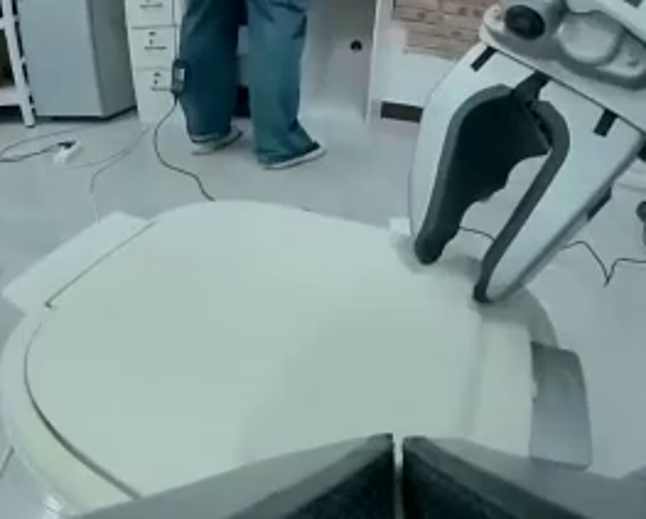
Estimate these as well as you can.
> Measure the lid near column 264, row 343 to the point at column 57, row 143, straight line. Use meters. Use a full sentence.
Taking depth into account, the lid near column 264, row 343 and the point at column 57, row 143 are 1.796 meters apart.
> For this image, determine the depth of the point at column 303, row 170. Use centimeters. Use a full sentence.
Looking through the camera, the point at column 303, row 170 is about 131.9 centimeters away.
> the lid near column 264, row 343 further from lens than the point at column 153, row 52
no
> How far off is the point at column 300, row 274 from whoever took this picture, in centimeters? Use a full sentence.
The distance from the camera to the point at column 300, row 274 is 17.1 centimeters.
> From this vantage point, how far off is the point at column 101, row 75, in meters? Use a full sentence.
From where the picture was taken, the point at column 101, row 75 is about 1.670 meters away.
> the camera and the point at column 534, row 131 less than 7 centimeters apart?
no
